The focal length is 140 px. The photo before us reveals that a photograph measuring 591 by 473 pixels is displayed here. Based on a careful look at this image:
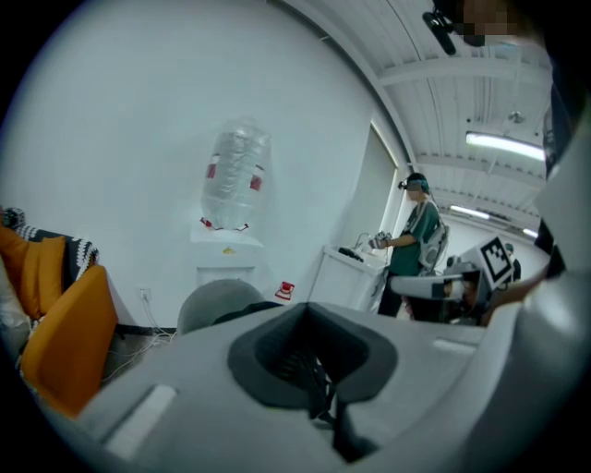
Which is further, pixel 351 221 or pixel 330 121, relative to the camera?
pixel 351 221

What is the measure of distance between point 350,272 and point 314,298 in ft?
1.677

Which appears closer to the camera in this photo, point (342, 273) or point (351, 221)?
point (342, 273)

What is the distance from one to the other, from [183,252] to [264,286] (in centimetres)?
63.1

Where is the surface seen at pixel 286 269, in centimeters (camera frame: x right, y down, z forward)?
(-12.1, 28.4, 114.9)

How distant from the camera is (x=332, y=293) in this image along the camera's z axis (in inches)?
50.02

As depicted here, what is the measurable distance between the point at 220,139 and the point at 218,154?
2.68 inches

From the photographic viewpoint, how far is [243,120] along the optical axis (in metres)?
0.490

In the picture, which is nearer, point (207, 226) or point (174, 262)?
point (207, 226)

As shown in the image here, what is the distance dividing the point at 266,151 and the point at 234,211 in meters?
0.310

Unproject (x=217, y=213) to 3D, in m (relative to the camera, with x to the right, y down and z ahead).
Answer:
(-0.346, -0.090, 0.522)

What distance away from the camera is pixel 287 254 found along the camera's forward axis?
43.98 inches

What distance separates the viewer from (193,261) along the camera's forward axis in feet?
1.429

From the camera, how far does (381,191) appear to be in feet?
7.710

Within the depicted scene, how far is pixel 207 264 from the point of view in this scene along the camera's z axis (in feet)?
1.553

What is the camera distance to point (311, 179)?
1078mm

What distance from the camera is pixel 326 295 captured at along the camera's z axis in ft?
4.305

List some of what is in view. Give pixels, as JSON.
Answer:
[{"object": "black bag strap", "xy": [343, 434]}]
